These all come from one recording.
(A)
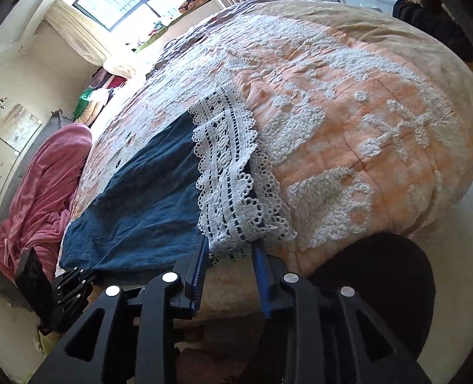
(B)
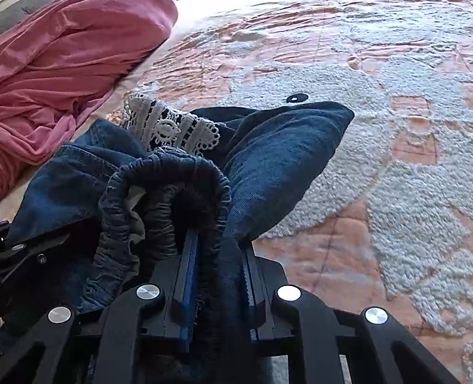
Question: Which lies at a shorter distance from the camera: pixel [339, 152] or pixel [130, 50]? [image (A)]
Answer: pixel [339, 152]

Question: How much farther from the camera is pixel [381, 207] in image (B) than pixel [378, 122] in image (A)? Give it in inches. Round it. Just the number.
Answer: 3

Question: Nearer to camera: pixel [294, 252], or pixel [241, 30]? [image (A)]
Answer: pixel [294, 252]

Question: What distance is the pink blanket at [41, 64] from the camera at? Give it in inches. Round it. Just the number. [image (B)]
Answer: 23

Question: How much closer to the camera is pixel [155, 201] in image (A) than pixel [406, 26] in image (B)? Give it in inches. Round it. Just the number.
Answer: 6

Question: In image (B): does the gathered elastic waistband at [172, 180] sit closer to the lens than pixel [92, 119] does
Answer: Yes

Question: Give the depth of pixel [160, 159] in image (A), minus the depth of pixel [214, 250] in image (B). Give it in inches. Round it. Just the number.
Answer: 4

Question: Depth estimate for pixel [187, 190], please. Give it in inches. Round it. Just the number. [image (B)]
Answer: 5

